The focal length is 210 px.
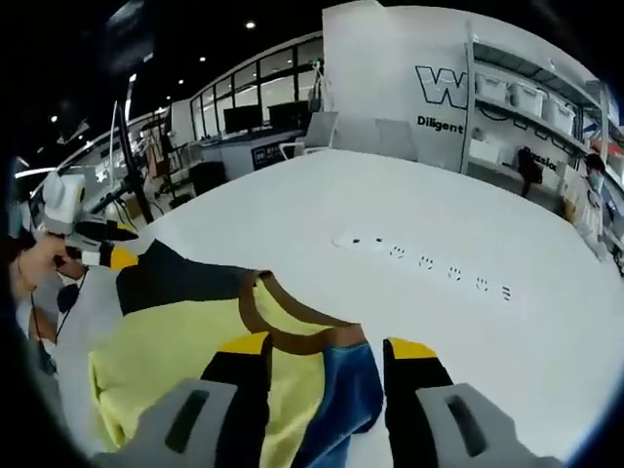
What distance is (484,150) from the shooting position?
1170 mm

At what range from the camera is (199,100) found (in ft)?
13.209

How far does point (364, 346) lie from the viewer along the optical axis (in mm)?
155

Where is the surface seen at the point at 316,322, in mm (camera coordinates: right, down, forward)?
(-7, 74, 182)

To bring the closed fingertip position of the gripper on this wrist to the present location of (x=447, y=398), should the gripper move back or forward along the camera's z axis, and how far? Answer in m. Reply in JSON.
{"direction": "back", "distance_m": 0.083}

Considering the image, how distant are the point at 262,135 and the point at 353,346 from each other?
2.314 metres

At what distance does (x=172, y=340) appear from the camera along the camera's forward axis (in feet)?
0.514

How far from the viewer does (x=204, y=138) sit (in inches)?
163.62

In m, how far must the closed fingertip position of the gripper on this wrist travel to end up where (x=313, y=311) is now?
0.073

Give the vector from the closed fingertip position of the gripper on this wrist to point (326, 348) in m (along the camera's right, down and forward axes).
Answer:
(-0.009, 0.029, 0.023)

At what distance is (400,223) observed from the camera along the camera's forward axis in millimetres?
328

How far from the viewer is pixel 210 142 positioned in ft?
7.143

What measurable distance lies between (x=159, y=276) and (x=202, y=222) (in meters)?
0.172

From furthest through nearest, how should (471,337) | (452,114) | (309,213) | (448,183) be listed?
(452,114)
(448,183)
(309,213)
(471,337)

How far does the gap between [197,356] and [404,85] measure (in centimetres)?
262.5

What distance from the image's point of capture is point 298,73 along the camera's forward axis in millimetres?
2607

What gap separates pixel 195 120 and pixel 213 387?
6.898 m

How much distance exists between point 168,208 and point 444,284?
11.327ft

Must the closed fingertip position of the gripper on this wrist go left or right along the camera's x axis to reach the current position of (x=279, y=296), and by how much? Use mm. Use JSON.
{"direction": "left", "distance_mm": 58}

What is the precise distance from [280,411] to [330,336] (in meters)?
0.076

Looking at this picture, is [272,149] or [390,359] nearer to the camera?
[390,359]

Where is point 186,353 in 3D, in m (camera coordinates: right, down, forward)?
(-0.136, 0.109, 0.148)

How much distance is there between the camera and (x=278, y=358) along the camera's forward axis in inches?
5.99

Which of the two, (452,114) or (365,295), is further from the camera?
(452,114)

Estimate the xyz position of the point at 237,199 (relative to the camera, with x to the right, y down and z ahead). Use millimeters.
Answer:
(-205, -105, 449)

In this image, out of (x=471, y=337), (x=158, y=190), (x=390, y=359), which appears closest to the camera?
(x=390, y=359)

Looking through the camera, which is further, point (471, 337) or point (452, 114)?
point (452, 114)
